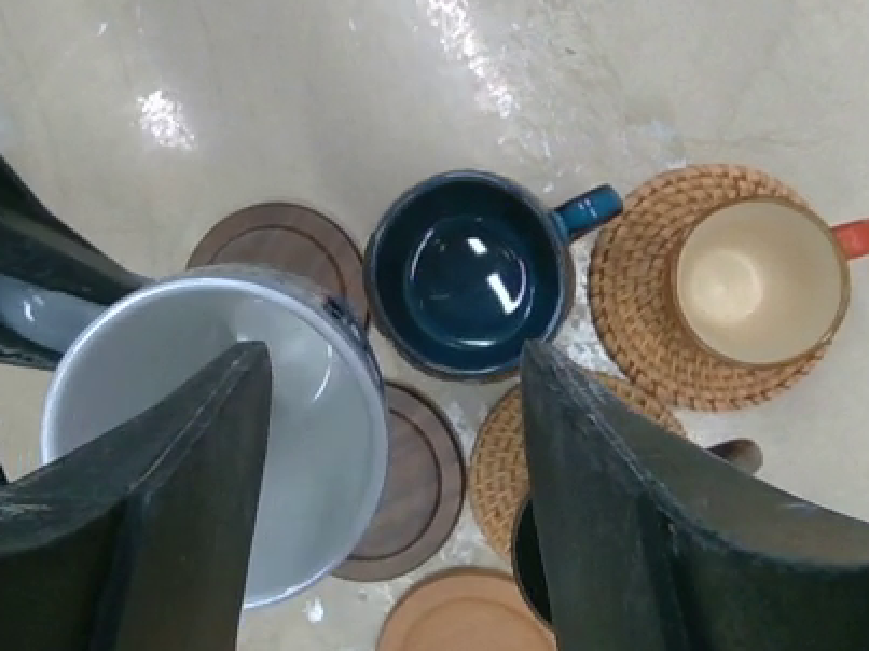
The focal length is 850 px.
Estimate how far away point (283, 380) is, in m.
0.192
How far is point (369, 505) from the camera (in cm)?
17.1
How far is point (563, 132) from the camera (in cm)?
38.5
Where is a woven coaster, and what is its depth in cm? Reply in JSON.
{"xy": [645, 339], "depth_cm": 36.9}
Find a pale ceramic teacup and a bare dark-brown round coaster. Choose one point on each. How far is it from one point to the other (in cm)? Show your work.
Pale ceramic teacup: pixel (760, 272), depth: about 31.3 cm
Bare dark-brown round coaster: pixel (423, 488), depth: about 37.6 cm
Offset across the image: about 15.6 cm
Depth offset = 37.6 - 31.3 = 6.3 cm
Distance = sqrt(offset across the image^2 + depth offset^2) = sqrt(15.6^2 + 6.3^2) = 16.8 cm
